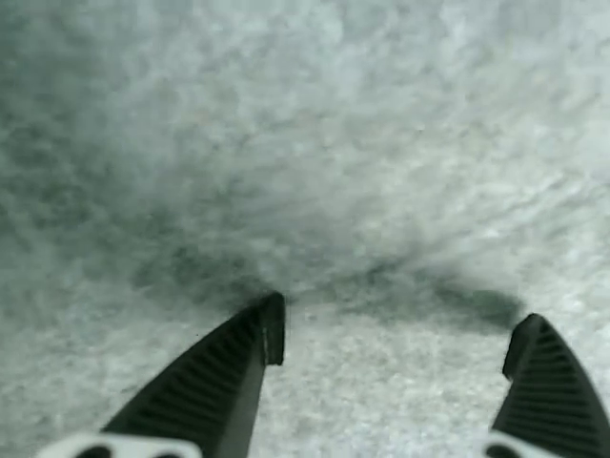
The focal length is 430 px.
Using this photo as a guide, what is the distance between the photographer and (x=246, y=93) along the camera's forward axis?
0.094 metres

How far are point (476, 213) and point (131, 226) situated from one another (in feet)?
0.280

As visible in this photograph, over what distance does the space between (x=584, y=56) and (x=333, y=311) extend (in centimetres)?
8.3

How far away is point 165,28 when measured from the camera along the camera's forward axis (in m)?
0.088

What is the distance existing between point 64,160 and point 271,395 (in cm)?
8.7

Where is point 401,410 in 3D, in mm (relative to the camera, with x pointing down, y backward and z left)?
(57, -135, -27)

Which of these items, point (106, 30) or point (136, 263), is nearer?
point (106, 30)

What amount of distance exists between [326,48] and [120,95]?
4.6 centimetres

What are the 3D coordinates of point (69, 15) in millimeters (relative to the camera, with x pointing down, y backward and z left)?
(-43, -87, 50)

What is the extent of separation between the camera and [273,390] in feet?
0.433

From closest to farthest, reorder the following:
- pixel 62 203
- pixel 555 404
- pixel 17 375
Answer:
pixel 555 404 → pixel 62 203 → pixel 17 375

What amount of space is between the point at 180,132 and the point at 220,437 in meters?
0.064

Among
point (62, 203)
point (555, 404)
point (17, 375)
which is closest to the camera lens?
point (555, 404)

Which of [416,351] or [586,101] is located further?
[416,351]

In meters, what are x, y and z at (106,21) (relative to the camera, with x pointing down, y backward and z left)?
(-0.042, -0.087, 0.043)

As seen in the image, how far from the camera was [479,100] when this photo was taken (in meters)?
0.094

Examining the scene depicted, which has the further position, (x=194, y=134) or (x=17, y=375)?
(x=17, y=375)

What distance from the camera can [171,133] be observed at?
97mm

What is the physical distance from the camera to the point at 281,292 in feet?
0.381

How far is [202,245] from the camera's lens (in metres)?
0.110

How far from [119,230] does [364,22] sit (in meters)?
0.076

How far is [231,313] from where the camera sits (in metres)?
0.120

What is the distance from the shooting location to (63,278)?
0.115 metres
